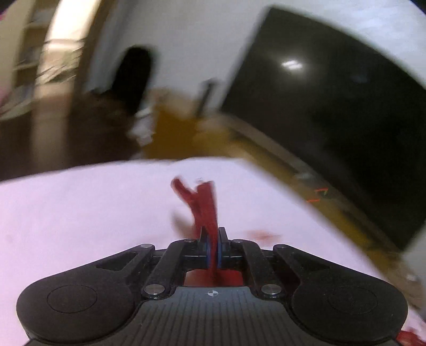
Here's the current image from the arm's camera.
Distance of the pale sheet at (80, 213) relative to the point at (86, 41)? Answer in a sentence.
I'd say 2665 mm.
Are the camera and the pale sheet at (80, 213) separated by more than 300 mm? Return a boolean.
False
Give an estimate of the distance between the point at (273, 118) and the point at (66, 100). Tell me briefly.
2562 mm or so.
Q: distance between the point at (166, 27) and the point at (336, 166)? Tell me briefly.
Roughly 1659 mm in a straight line.
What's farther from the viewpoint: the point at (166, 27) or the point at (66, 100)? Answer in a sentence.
The point at (66, 100) is further away.
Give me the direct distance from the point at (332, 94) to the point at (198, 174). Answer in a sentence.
My estimate is 692 mm.
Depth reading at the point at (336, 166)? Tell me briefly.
Looks like 707 mm.
